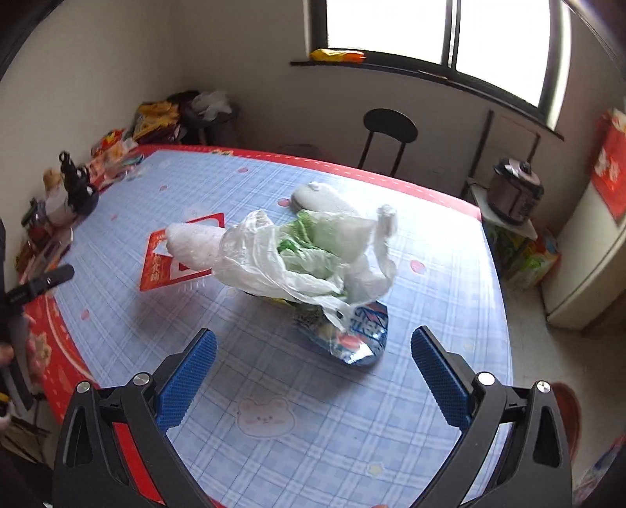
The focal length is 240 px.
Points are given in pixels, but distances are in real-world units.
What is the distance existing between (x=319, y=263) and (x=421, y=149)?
4.004 feet

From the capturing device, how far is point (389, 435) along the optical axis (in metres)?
0.203

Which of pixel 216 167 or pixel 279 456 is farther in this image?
pixel 216 167

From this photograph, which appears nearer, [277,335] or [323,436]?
[323,436]

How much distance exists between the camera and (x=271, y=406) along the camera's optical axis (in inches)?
9.15

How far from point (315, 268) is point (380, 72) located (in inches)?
45.64

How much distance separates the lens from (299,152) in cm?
131.2

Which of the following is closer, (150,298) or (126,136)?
(150,298)

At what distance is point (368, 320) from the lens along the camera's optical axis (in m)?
0.272

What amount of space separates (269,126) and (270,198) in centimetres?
106.1

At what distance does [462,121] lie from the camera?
914 millimetres

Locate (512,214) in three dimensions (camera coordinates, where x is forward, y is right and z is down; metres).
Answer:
(0.809, 0.929, -0.211)

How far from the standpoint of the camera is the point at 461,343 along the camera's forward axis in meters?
0.260

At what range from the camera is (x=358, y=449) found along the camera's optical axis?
19.6cm

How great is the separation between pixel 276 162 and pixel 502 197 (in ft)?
3.290

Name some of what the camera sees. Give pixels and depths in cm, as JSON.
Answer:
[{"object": "crumpled white plastic bag", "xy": [273, 258], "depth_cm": 23.6}, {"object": "blue foil wrapper", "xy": [364, 332], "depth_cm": 26.4}]

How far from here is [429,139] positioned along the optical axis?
1.068 metres

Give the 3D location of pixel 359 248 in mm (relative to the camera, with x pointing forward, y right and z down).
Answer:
(268, 54, -13)
